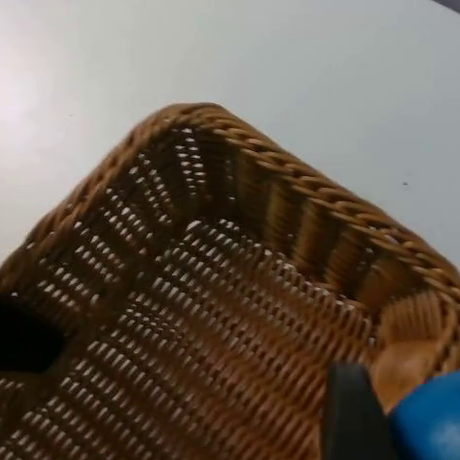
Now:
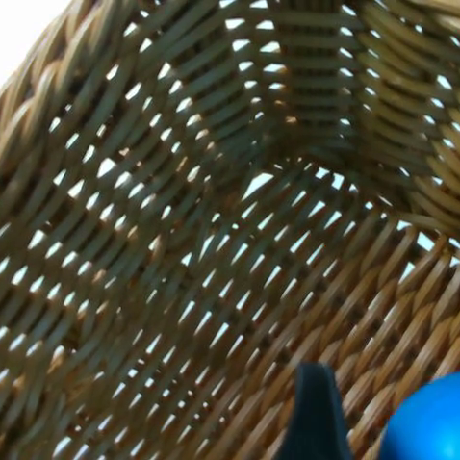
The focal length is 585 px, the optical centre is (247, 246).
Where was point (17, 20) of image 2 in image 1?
[49, 129]
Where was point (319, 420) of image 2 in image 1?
on the gripper
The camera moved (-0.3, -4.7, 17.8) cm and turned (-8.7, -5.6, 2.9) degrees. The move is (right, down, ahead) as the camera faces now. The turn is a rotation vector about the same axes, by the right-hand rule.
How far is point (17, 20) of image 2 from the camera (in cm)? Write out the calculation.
Same point in image 1: (49, 129)
Lens distortion: small
Without the rotation = (49, 129) rotated by (8.7, 5.6, -2.9) degrees = (96, 47)
Disparity in x = 96 - 17 = 79 px
Pixels from centre = 96 - 247 = -151 px
Depth = (focal length × move right - pixels from centre × move ahead) / disparity = (585 × (-0.3) - (-151) × 17.8) / 79 = (-175.5 - (-2687.8)) / 79 = 2512.3 / 79 = 31.8 cm
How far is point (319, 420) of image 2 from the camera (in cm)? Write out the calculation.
Same point in image 1: it moves with the camera, so can't triangulate
Depth ≈ 9.2 cm
